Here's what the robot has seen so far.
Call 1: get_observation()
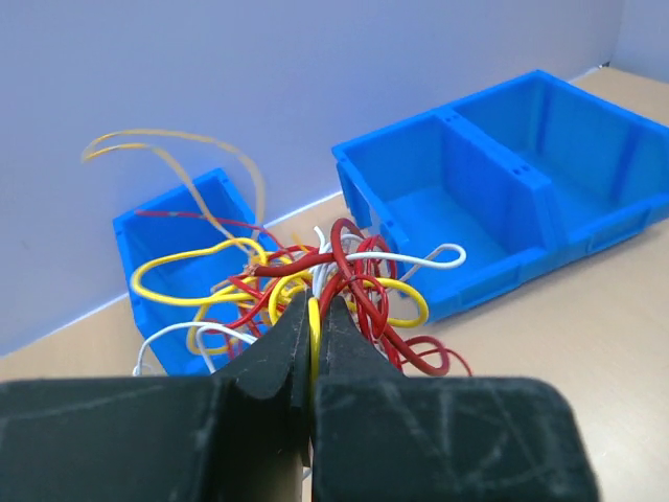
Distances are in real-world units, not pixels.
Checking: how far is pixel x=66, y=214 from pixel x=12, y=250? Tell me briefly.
About 7.7 cm, straight-line.

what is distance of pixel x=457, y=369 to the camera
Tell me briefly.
Depth: 39.7 cm.

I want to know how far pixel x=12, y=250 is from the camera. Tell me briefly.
Pixel x=12, y=250 sits about 48.6 cm away.

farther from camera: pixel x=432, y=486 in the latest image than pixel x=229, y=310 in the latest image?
no

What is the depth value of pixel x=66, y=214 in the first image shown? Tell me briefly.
About 49.0 cm from the camera.

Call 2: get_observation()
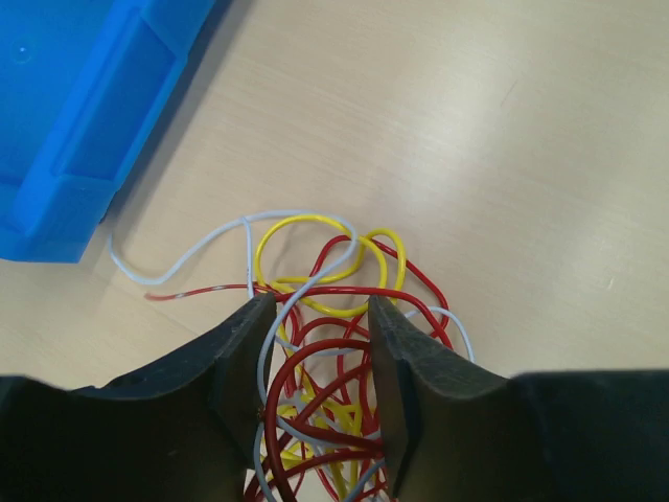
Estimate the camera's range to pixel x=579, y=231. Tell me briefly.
It's roughly 17.4 cm from the lens.

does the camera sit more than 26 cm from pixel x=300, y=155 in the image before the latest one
yes

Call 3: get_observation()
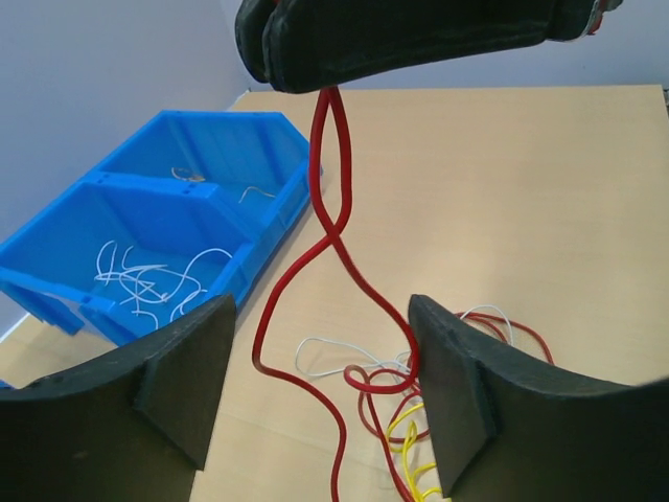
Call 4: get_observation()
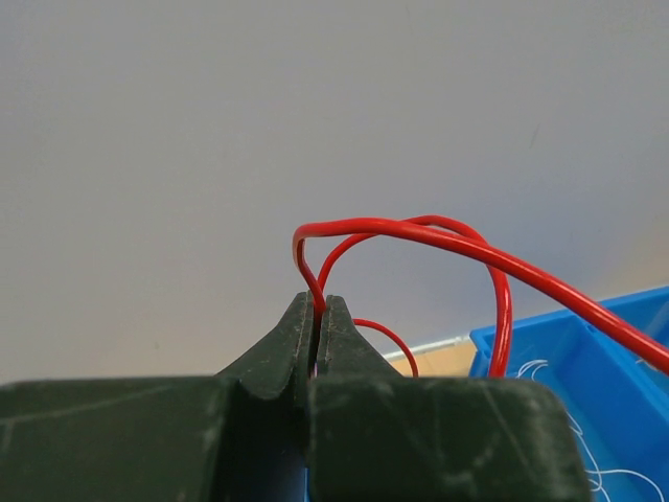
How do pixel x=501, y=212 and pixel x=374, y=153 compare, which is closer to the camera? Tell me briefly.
Pixel x=374, y=153, I think.

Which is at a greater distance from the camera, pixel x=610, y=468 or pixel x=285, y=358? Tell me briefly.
It would be pixel x=610, y=468.

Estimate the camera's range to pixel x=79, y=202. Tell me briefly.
Pixel x=79, y=202 sits about 33.1 cm away.

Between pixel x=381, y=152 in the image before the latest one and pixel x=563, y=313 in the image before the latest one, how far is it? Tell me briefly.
Roughly 33.4 cm.

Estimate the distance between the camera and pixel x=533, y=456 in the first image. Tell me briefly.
That's 3.0 cm.

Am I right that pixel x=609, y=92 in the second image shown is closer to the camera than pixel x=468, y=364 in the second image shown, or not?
no

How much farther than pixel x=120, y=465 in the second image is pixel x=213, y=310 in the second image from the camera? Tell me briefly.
Looks like 15.4 cm.

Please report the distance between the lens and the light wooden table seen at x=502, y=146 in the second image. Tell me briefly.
I'd estimate 18.1 cm.

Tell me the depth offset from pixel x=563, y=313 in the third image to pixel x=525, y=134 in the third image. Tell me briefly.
18.6 cm, approximately.

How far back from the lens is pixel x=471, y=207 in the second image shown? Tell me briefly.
I'd estimate 18.3 cm.

